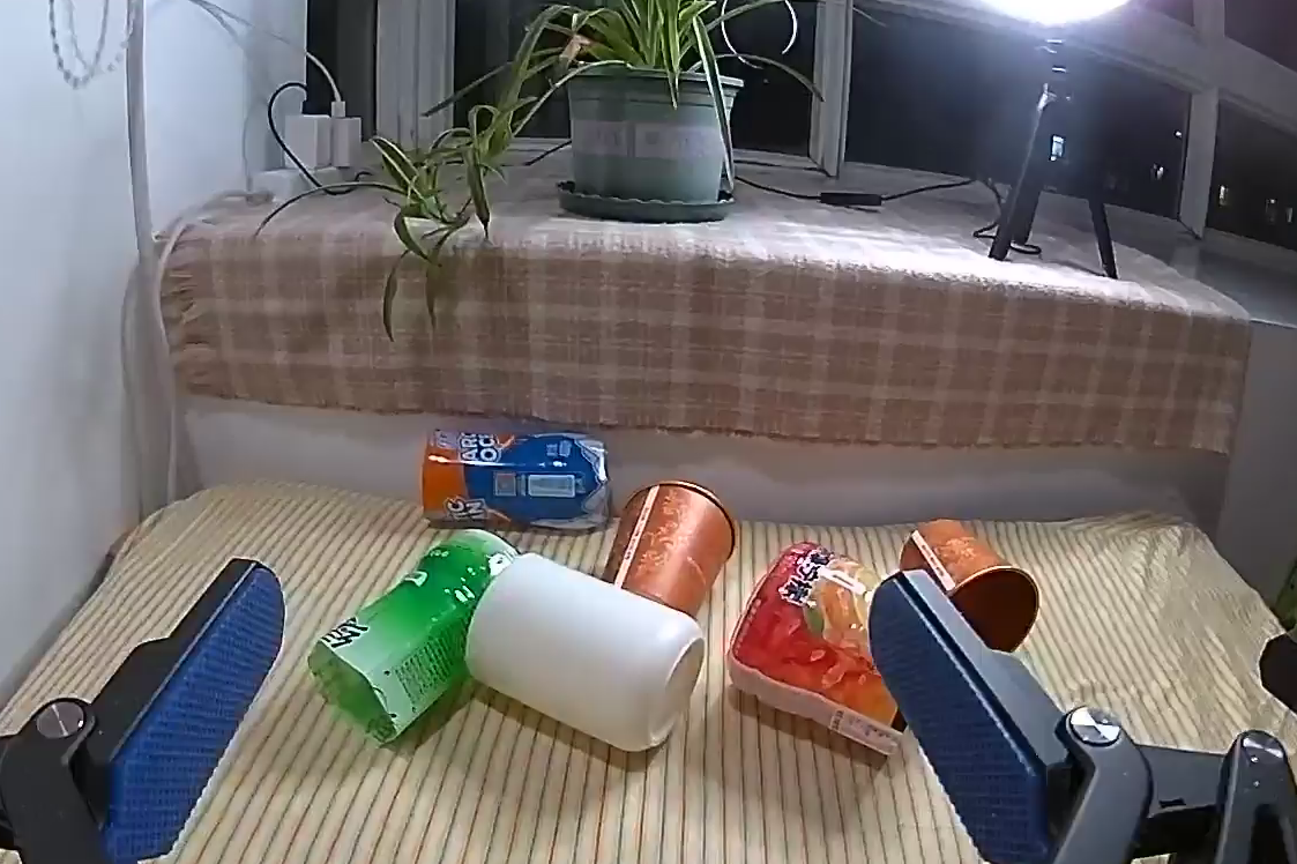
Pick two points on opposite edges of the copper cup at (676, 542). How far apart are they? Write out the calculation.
Physical size: about 6.5 cm
Edges: (619, 520), (725, 562)
Size in the image = sqrt((725 - 619)^2 + (562 - 520)^2) = 114 px
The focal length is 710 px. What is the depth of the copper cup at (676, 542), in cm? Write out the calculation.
Depth = focal length * physical size / size in the image = 710 * 6.5 / 114 = 40.5 cm
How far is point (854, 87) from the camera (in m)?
1.083
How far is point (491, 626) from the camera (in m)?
0.311
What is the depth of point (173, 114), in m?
0.488
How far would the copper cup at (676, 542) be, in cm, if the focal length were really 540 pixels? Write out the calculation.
Depth = focal length * physical size / size in the image = 540 * 6.5 / 114 = 30.8 cm
